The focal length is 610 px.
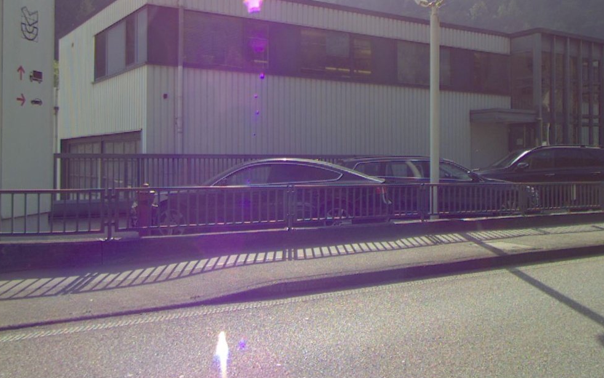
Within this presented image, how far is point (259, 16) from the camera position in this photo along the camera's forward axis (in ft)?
59.6

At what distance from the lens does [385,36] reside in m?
21.1

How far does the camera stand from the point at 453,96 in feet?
76.2

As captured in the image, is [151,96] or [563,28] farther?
[563,28]

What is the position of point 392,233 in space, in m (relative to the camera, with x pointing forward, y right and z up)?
(9.55, 1.37, -0.65)

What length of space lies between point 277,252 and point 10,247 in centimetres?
318

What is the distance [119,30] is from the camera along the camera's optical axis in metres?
17.5

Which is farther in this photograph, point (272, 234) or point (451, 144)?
point (451, 144)

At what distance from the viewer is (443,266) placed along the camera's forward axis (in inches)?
306

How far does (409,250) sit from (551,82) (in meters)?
19.6

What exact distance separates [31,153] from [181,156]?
8.69m

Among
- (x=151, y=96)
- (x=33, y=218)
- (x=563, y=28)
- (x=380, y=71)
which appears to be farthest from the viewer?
(x=563, y=28)

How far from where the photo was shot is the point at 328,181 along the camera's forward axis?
970 cm

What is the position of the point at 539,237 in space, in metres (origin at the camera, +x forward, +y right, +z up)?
(9.67, 3.60, -0.69)

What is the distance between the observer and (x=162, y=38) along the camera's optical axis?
16341 mm

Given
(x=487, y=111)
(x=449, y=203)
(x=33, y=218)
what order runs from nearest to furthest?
(x=33, y=218)
(x=449, y=203)
(x=487, y=111)

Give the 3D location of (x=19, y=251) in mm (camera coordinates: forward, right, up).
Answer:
(6735, -3229, -690)

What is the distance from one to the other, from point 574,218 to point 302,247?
6872mm

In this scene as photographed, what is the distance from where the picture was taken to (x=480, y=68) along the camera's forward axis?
25.9m

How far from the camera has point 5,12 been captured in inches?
295

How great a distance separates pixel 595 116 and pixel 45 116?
24391 millimetres

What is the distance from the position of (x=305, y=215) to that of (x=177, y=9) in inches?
377

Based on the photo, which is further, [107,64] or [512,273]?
[107,64]
